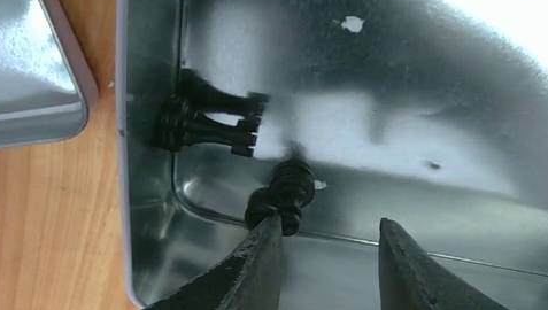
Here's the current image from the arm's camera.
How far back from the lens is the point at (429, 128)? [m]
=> 0.158 m
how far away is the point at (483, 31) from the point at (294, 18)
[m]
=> 0.054 m
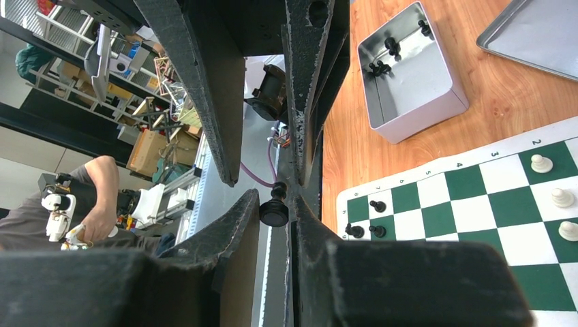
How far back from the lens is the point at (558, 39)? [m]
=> 0.317 m
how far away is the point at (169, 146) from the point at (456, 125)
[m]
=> 3.313 m
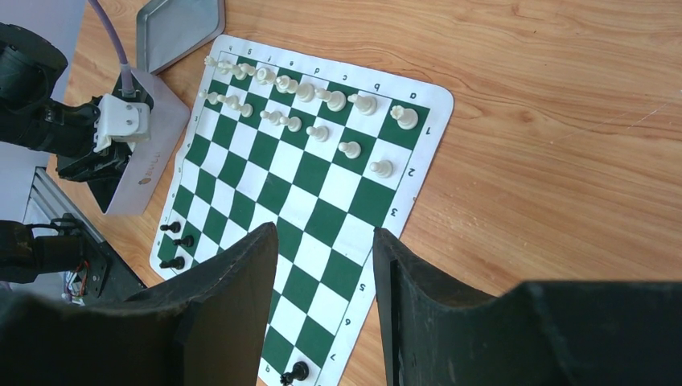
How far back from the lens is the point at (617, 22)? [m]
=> 0.225 m
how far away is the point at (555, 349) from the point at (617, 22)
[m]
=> 0.283 m
